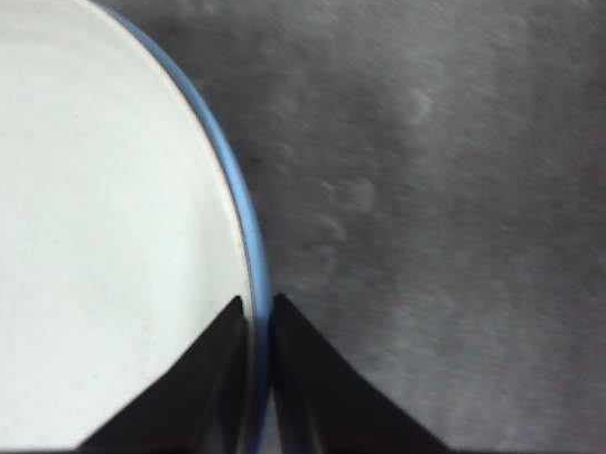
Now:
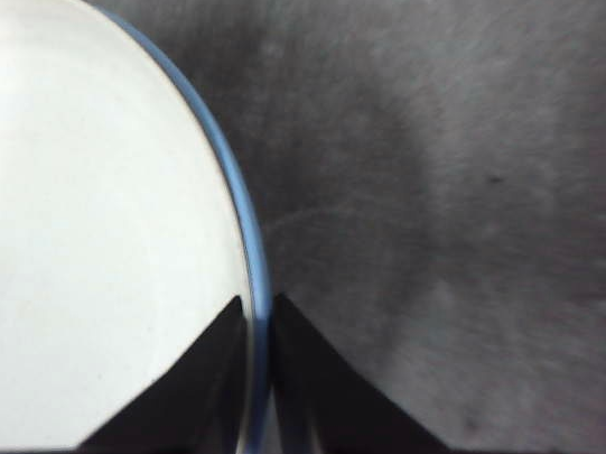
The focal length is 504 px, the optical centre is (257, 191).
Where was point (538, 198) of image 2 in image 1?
[285, 176]
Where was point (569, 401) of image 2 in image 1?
hidden
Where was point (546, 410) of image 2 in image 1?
hidden
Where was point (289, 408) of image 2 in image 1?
on the gripper
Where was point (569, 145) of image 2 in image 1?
[307, 134]
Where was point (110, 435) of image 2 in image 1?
on the gripper
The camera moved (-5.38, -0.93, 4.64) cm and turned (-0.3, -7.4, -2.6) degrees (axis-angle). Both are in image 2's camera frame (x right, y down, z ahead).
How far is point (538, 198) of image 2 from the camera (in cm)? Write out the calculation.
Match in image 1: (285, 176)
Lens distortion: small
Corrected for the turn = (285, 176) rotated by (0.3, 7.4, 2.6) degrees = (352, 176)
Parallax in x = 352 - 538 = -186 px
Pixels from centre = 352 - 257 = 95 px
Depth = (focal length · move right - pixels from centre · move ahead) / parallax = (504 · (-5.38) - 95 · 4.64) / (-186) = (-2711.52 - 440.8) / (-186) = -3152.32 / (-186) = 16.9 cm
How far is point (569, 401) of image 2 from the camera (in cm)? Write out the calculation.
Match in image 1: hidden, so can't triangulate
Estimated depth ≈ 15.4 cm
